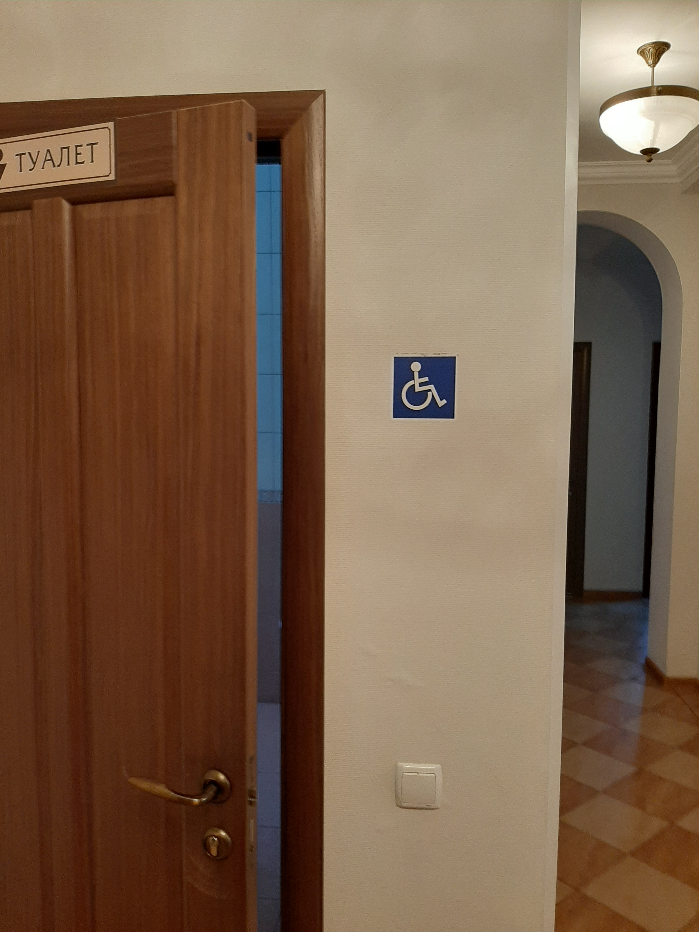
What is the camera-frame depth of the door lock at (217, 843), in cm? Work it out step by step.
Opposite edges: (217, 827), (217, 859)
Actual size across the line of sight ≈ 4.8 cm
Apparent size = 859 - 827 = 32 px
Focal length ≈ 700 px
Depth = focal length × actual size / apparent size = 700 × 4.8 / 32 = 105.0 cm
